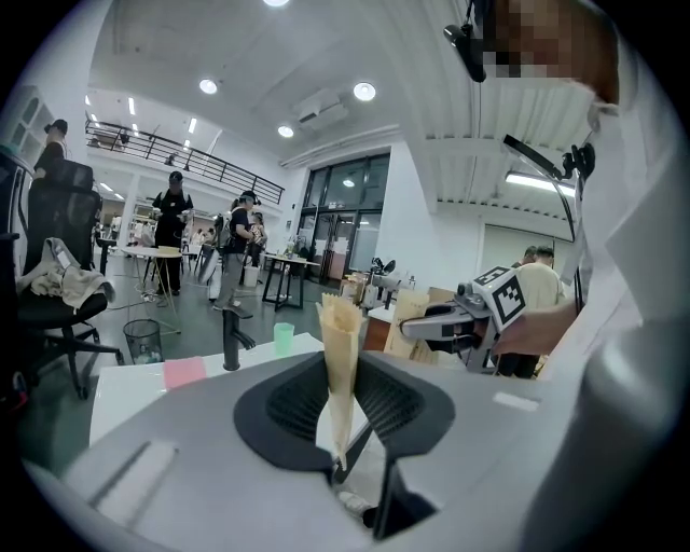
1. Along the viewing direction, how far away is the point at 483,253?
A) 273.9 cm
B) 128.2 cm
A
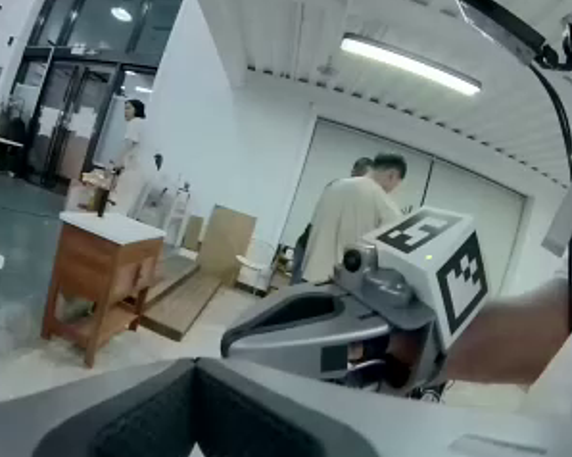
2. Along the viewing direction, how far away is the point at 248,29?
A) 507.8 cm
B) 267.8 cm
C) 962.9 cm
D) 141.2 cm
B
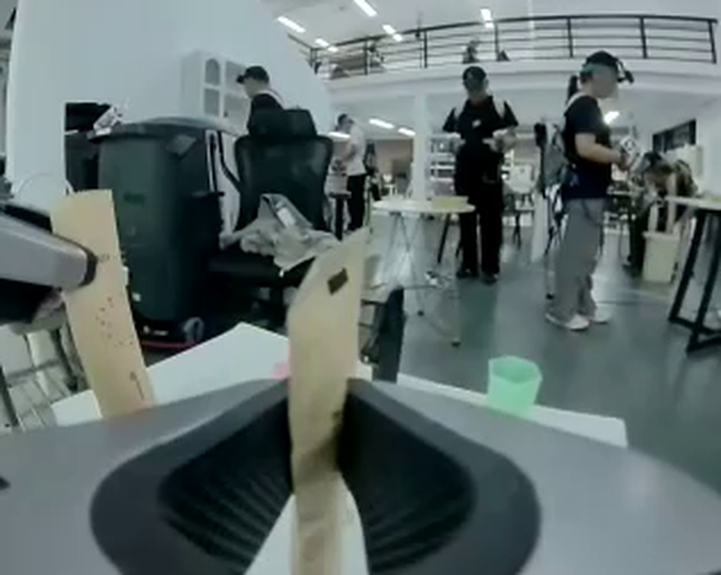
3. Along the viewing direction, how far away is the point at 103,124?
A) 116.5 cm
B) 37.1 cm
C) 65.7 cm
A
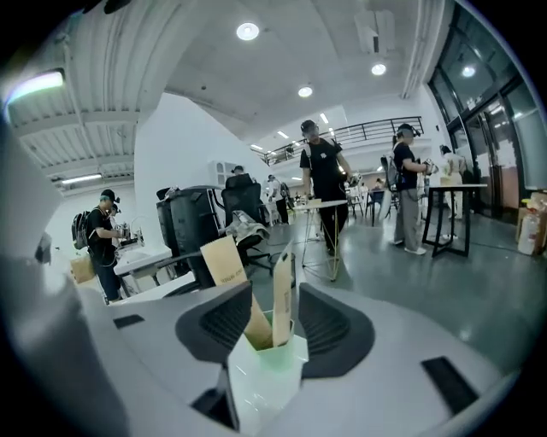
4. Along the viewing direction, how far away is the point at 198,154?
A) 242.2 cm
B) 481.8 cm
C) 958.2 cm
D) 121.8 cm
A
